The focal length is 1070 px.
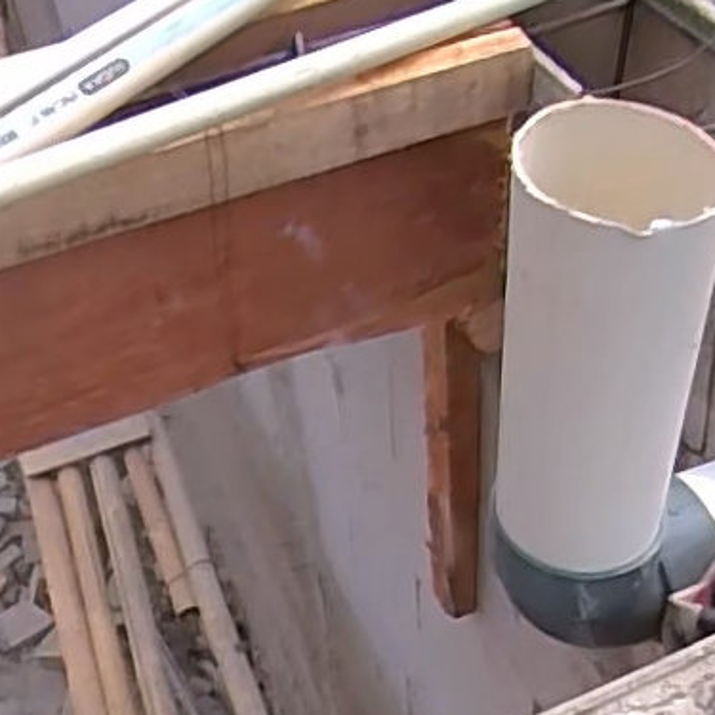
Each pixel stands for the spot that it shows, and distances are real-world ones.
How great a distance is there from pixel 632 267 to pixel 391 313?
519 millimetres

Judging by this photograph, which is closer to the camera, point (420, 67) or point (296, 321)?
point (420, 67)

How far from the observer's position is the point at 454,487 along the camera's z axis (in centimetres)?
118.3

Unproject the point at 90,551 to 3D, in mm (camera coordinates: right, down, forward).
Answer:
(-625, 455, 2518)

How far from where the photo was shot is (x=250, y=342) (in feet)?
2.81

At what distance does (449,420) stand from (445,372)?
0.254 feet

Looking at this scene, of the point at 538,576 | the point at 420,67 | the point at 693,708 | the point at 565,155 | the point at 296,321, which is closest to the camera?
the point at 565,155

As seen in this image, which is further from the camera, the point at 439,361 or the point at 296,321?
the point at 439,361

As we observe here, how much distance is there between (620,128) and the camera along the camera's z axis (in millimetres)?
399

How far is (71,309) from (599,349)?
18.09 inches

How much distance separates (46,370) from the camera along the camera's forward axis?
79.3 centimetres

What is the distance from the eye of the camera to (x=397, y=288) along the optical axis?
0.89 meters

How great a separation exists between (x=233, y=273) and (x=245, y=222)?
53mm

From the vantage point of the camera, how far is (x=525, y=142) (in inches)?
15.39

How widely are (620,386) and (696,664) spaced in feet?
0.43

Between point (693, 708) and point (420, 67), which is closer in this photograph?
point (693, 708)

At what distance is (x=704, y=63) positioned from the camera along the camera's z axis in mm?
768

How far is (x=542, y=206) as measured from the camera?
365 mm

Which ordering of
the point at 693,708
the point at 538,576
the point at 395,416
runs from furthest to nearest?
the point at 395,416
the point at 538,576
the point at 693,708

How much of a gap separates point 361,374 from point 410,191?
871 mm

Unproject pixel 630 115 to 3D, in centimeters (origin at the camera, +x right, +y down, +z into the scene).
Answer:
(10.1, -9.0, 39.8)

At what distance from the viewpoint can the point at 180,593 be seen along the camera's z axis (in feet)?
7.71

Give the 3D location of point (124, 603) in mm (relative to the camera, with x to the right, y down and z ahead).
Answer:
(-514, 543, 2380)
